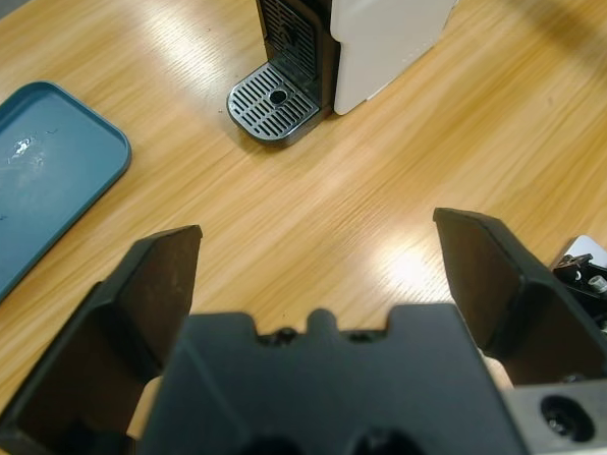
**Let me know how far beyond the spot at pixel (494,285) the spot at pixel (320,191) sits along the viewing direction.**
24.1 cm.

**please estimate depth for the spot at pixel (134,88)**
36.3 cm.

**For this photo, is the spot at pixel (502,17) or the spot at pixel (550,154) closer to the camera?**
The spot at pixel (550,154).

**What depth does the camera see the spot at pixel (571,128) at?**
35.3 cm.

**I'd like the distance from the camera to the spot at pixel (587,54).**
39.1 cm.

